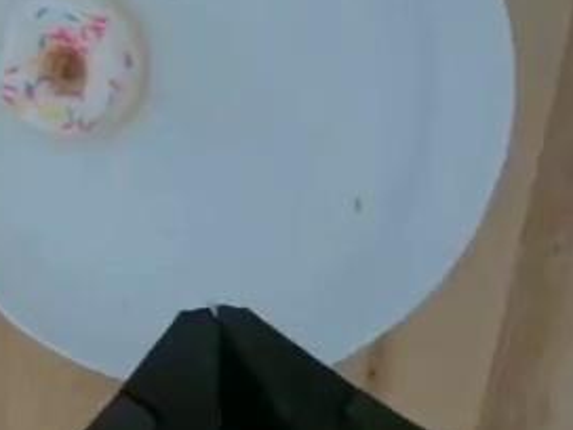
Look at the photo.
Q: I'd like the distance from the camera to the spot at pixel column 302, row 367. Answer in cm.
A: 8.2cm.
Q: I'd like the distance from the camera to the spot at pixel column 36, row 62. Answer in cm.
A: 20.7cm.
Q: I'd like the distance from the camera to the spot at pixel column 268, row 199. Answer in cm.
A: 24.9cm.
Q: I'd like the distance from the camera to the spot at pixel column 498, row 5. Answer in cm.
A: 22.1cm.
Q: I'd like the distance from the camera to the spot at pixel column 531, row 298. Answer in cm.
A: 27.8cm.
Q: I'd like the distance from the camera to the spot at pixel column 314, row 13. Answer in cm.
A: 23.4cm.
